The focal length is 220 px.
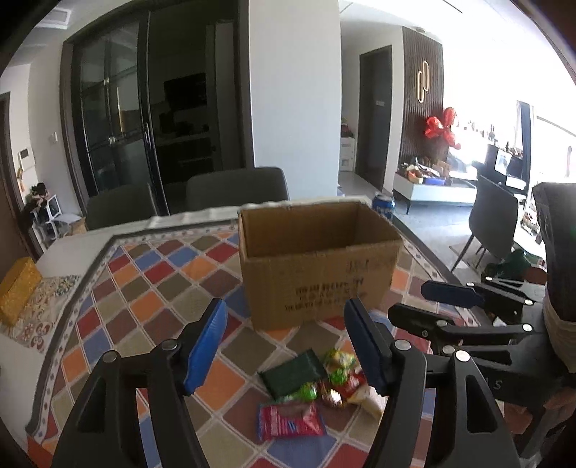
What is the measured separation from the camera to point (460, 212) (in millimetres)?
2349

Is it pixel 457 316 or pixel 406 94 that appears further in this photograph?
pixel 406 94

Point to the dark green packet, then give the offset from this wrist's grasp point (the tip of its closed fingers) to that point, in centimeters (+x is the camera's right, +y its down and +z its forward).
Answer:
(293, 372), offset (1.2, 14.4, 14.3)

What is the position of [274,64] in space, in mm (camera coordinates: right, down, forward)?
(-63, -1102, 1019)

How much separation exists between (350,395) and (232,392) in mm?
162

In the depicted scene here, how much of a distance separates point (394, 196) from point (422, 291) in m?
2.707

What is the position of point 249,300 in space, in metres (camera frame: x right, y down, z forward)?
(-0.049, 0.076, 0.291)

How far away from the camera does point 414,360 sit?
0.214ft

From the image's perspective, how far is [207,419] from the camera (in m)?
0.215

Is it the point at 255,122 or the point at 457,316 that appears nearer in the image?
the point at 457,316

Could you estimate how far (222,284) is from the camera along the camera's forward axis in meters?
0.435

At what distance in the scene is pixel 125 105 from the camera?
104.5 centimetres

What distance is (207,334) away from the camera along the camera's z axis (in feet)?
0.299

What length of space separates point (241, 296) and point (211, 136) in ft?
4.851

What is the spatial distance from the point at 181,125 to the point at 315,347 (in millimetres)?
3035

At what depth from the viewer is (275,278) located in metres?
0.271

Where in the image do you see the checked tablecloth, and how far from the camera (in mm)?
(154, 288), 419 mm

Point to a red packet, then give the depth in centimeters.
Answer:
[289,421], 20.8 centimeters

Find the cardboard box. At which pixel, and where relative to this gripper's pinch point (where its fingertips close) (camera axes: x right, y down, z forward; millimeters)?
(316,266), offset (39, -8, 141)

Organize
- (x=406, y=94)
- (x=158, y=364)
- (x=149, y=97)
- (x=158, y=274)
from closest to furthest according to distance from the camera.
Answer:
1. (x=158, y=364)
2. (x=158, y=274)
3. (x=149, y=97)
4. (x=406, y=94)

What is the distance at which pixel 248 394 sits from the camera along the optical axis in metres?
0.253
